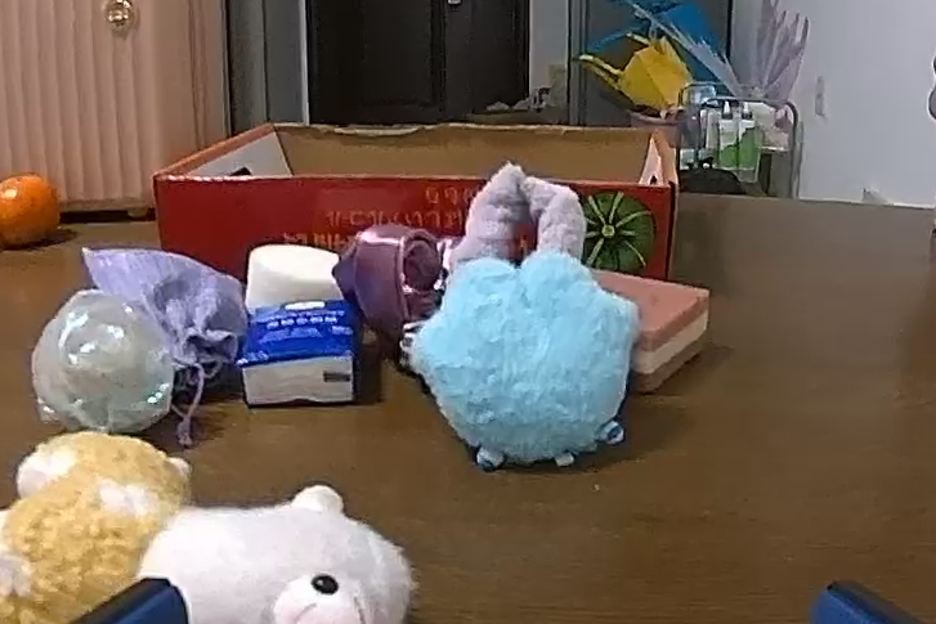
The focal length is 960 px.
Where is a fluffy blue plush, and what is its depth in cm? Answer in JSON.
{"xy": [528, 362], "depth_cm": 37.0}
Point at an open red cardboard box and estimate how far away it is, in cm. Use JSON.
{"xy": [412, 188], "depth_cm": 56.1}
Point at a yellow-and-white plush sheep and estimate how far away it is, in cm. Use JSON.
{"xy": [206, 568], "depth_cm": 23.2}
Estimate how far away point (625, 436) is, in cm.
40.8
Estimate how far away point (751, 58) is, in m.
2.722
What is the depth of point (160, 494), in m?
0.259
